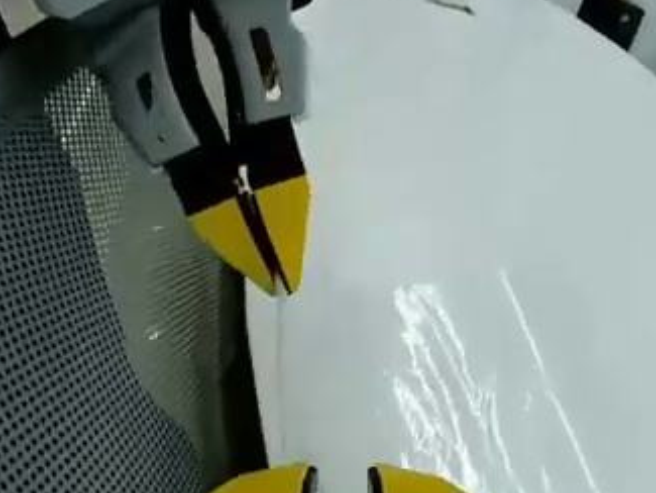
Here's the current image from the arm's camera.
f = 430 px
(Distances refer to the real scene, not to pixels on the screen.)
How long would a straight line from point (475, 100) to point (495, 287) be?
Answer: 29 cm
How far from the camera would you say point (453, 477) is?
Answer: 18 cm
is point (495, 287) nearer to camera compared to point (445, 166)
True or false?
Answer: True
